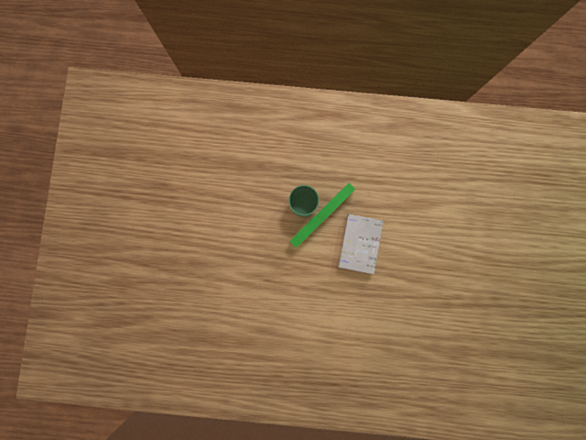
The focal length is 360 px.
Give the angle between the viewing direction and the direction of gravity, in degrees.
5 deg.
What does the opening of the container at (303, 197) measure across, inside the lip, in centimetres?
4.2 cm.
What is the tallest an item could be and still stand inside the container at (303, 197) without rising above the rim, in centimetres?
3.8 cm.
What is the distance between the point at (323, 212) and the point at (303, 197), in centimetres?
4.3 cm.
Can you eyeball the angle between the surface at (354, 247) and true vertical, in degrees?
90 deg.
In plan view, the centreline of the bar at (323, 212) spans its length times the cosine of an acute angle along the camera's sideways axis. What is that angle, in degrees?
45 deg.
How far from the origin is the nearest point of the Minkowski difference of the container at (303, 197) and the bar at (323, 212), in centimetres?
0.5 cm.
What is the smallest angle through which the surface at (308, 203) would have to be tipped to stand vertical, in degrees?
90 deg.
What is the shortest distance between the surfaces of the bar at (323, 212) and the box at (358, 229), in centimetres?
1.9 cm.
